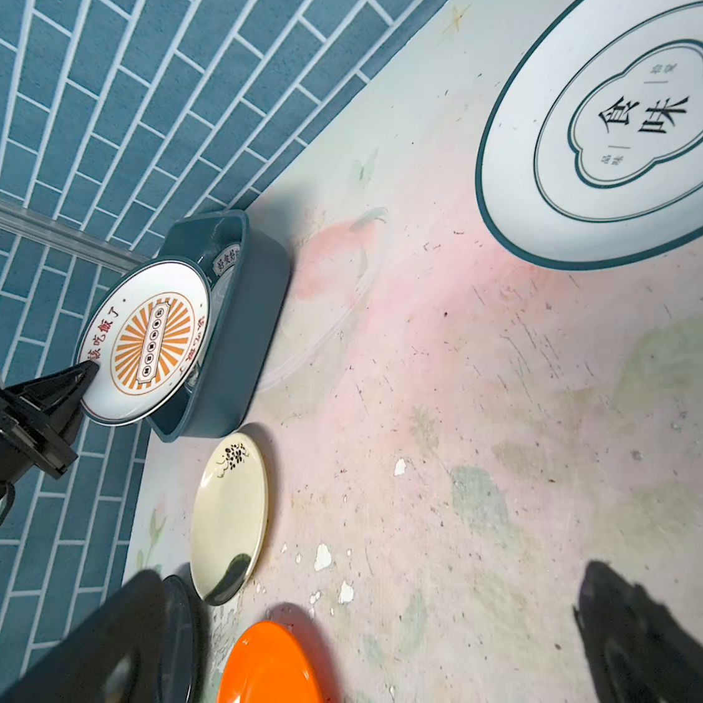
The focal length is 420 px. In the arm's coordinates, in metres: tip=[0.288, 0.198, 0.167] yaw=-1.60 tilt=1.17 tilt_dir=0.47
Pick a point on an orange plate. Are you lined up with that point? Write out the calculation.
Orange plate: pixel (269, 670)
Spot straight below the gripper: (619, 580)
Gap right in the picture ≈ -0.266 m
Gap up in the picture ≈ -0.060 m
Picture right, in the arm's axes = (cos(yaw), sin(yaw)) = (cos(-1.60), sin(-1.60)) = (-0.029, -1.000)
Picture up, in the arm's axes = (-sin(yaw), cos(yaw)) = (1.000, -0.029)
Move = gap right × picture right + gap up × picture up = -0.266 × (-0.029, -1.000) + (-0.060) × (1.000, -0.029) = (-0.052, 0.268) m
Goal = tip + move = (0.288, 0.198) + (-0.052, 0.268) = (0.236, 0.466) m
Distance to move = √((-0.052)² + 0.268²) = 0.273 m
Lined up (within 0.02 m)? 0.273 ≥ 0.02, so no
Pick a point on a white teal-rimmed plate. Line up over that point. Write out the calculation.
White teal-rimmed plate: pixel (693, 77)
Spot straight below the gripper: (619, 580)
Gap right in the picture ≈ 0.097 m
Gap up in the picture ≈ 0.220 m
Picture right, in the arm's axes = (cos(yaw), sin(yaw)) = (cos(-1.60), sin(-1.60)) = (-0.029, -1.000)
Picture up, in the arm's axes = (-sin(yaw), cos(yaw)) = (1.000, -0.029)
Move = gap right × picture right + gap up × picture up = 0.097 × (-0.029, -1.000) + 0.220 × (1.000, -0.029) = (0.217, -0.103) m
Goal = tip + move = (0.288, 0.198) + (0.217, -0.103) = (0.505, 0.095) m
Distance to move = √(0.217² + (-0.103)²) = 0.240 m
Lined up before moving (within 0.02 m)? 0.240 ≥ 0.02, so no
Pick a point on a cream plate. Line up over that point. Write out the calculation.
Cream plate: pixel (231, 496)
Spot straight below the gripper: (619, 580)
Gap right in the picture ≈ -0.365 m
Gap up in the picture ≈ 0.073 m
Picture right, in the arm's axes = (cos(yaw), sin(yaw)) = (cos(-1.60), sin(-1.60)) = (-0.029, -1.000)
Picture up, in the arm's axes = (-sin(yaw), cos(yaw)) = (1.000, -0.029)
Move = gap right × picture right + gap up × picture up = -0.365 × (-0.029, -1.000) + 0.073 × (1.000, -0.029) = (0.084, 0.363) m
Goal = tip + move = (0.288, 0.198) + (0.084, 0.363) = (0.372, 0.561) m
Distance to move = √(0.084² + 0.363²) = 0.373 m
Lined up before moving (within 0.02 m)? 0.373 ≥ 0.02, so no
